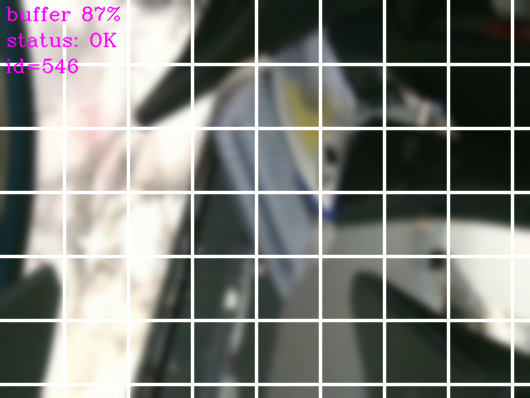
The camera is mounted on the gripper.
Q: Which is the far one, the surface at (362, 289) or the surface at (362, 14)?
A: surface at (362, 14)
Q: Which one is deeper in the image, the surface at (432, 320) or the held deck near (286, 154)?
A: held deck near (286, 154)
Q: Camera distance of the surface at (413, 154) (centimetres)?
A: 19.5
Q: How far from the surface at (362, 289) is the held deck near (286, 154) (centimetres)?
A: 5.5
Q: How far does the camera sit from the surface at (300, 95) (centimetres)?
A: 19.6
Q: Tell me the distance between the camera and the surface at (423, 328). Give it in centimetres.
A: 10.1
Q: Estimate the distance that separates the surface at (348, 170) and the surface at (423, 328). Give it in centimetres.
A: 11.3
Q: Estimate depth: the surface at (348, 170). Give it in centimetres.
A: 20.9
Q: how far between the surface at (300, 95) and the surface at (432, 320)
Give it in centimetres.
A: 11.0
